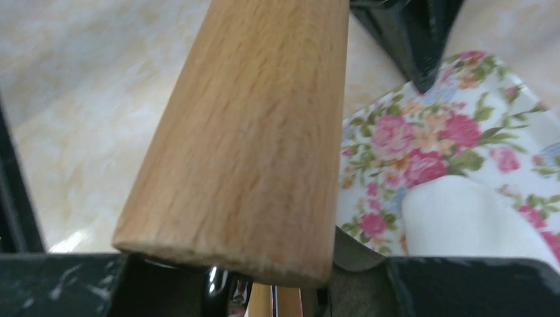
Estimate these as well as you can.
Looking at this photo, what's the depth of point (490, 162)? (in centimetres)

20.1

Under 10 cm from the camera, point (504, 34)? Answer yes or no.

no

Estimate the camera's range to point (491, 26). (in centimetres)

22.7

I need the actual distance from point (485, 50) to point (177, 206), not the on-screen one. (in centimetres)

26.4

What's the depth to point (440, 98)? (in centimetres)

21.8

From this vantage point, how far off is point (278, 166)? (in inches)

2.6

